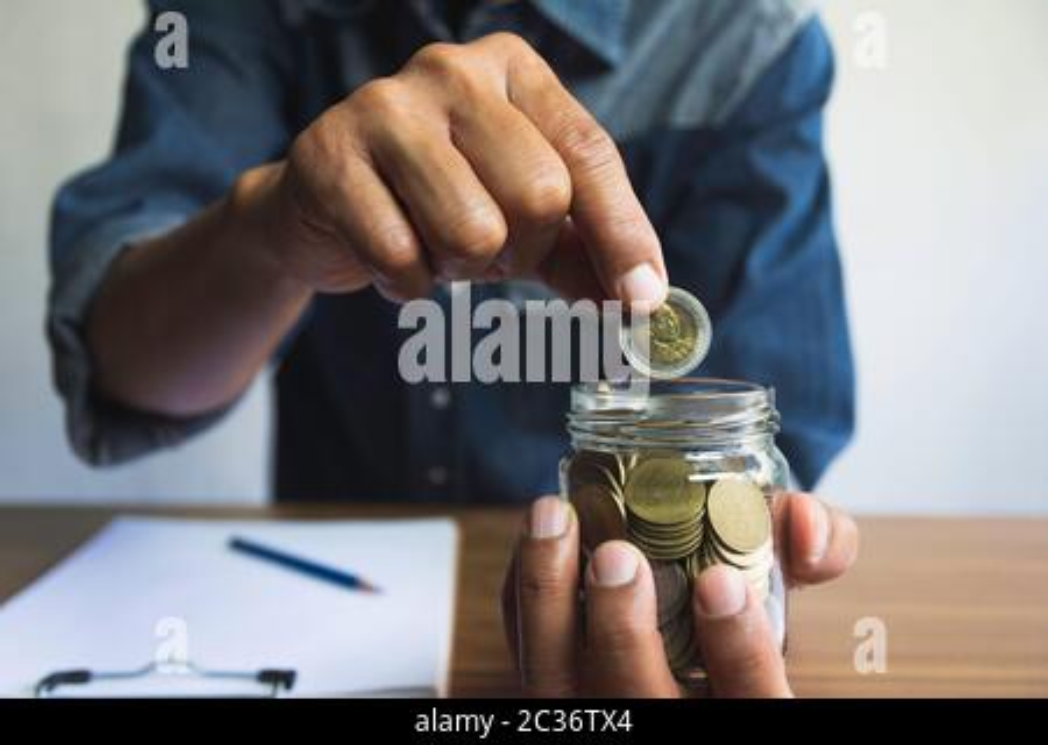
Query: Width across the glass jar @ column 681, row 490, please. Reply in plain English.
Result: Width-wise, the glass jar @ column 681, row 490 comes in at 70 millimetres.
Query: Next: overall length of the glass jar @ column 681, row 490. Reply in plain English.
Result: The longest measurement of the glass jar @ column 681, row 490 is around 101 millimetres.
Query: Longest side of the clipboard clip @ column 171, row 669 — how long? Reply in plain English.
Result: The estimated length of the clipboard clip @ column 171, row 669 is 95 millimetres.
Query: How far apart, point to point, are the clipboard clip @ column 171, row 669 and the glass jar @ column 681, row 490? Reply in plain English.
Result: The straight-line distance between the clipboard clip @ column 171, row 669 and the glass jar @ column 681, row 490 is 220 millimetres.
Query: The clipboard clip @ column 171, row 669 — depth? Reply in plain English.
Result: The clipboard clip @ column 171, row 669 appears at a camera distance of 655 millimetres.
